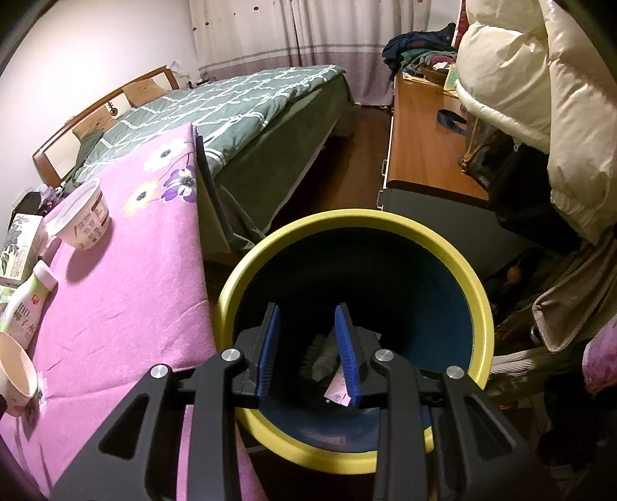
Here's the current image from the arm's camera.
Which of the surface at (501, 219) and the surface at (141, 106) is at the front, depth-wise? The surface at (501, 219), by the look of it.
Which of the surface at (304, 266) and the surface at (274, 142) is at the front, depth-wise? The surface at (304, 266), by the look of it.
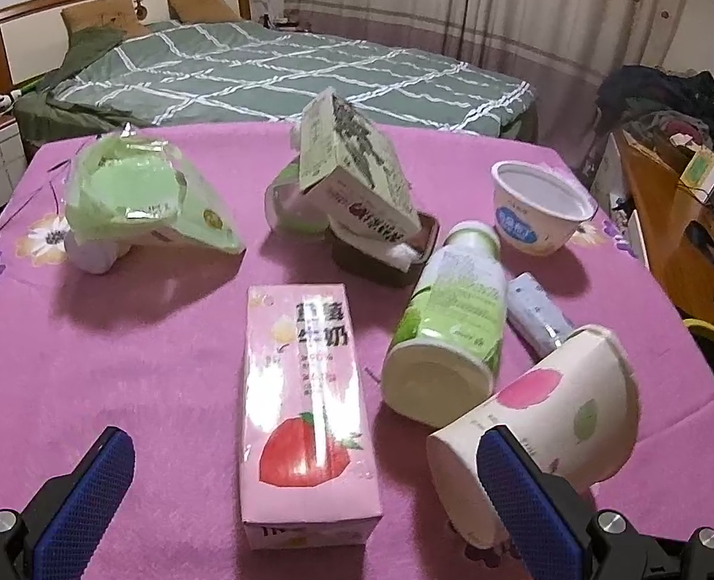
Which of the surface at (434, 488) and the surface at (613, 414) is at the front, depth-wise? The surface at (613, 414), by the look of it.
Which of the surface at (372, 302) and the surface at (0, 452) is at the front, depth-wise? The surface at (0, 452), by the look of it.
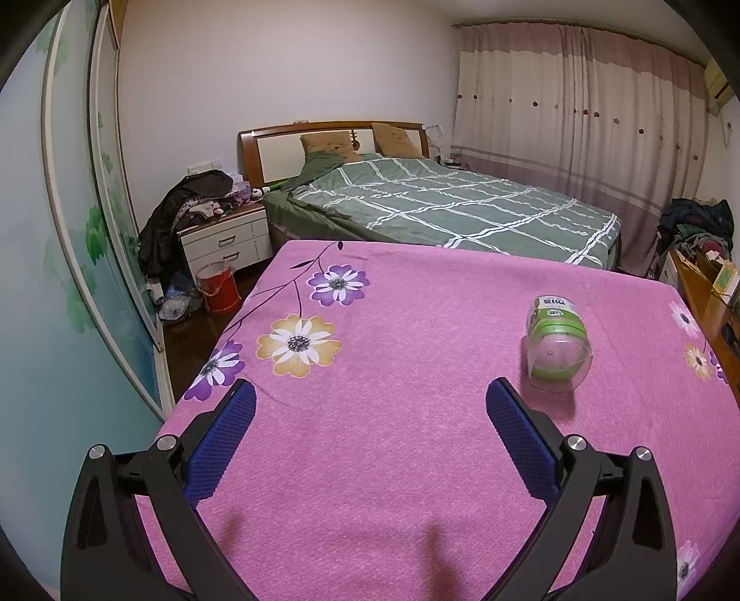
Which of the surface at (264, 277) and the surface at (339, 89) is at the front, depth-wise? The surface at (264, 277), by the look of it.
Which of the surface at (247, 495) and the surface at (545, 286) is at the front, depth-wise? The surface at (247, 495), by the look of it.
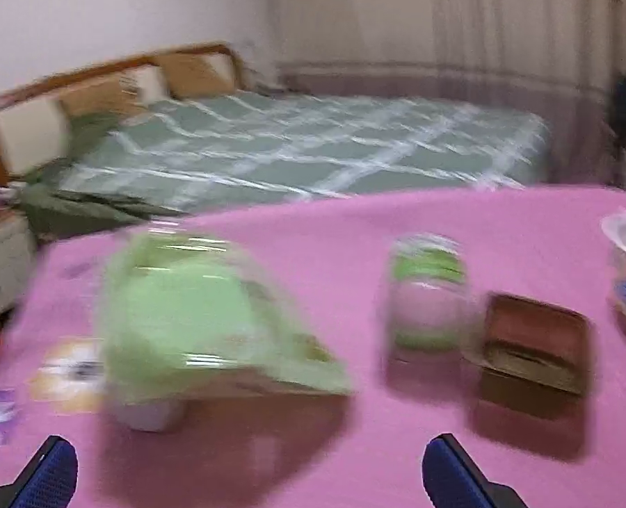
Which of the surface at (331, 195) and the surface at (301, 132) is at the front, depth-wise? The surface at (331, 195), by the look of it.
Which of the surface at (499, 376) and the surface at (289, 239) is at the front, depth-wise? The surface at (499, 376), by the look of it.
